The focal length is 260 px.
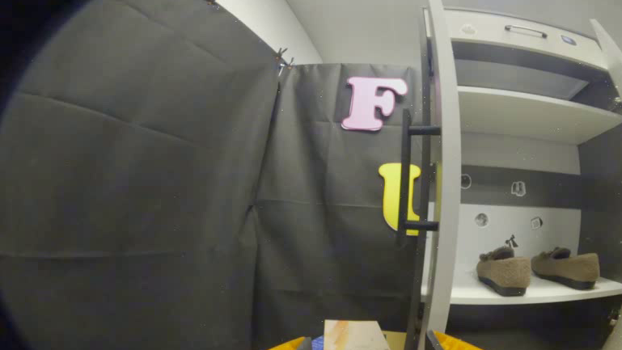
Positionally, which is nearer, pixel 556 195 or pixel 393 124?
pixel 556 195

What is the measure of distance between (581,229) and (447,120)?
70.6cm

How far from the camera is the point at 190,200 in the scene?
0.767m

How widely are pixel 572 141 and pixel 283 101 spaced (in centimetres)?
118.7

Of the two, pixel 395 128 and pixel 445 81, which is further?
pixel 395 128

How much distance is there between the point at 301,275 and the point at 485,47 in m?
1.042

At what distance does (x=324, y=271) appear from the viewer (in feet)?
2.993

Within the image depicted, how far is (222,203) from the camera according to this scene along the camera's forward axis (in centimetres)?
89.0

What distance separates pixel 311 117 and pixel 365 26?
199.9 cm

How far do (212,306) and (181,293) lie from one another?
138mm

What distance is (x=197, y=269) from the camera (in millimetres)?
728

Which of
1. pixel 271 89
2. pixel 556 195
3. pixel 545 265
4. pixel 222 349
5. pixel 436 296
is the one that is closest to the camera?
pixel 436 296

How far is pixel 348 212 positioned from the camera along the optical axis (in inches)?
37.28

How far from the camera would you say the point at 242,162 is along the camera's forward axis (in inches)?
39.62

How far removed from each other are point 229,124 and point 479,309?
1.084 m

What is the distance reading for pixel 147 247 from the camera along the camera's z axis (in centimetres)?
60.0

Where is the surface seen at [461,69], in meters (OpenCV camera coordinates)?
(0.390, -0.354, 0.575)

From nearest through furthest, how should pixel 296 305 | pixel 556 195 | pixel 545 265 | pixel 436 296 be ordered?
pixel 436 296, pixel 545 265, pixel 556 195, pixel 296 305

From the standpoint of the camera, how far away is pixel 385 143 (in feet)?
3.320

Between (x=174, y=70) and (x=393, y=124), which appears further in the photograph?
(x=393, y=124)

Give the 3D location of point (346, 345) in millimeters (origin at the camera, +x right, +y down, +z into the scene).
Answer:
(81, 568, 604)

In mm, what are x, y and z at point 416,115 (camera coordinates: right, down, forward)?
(454, -311, 1055)

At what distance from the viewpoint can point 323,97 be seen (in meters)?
1.170
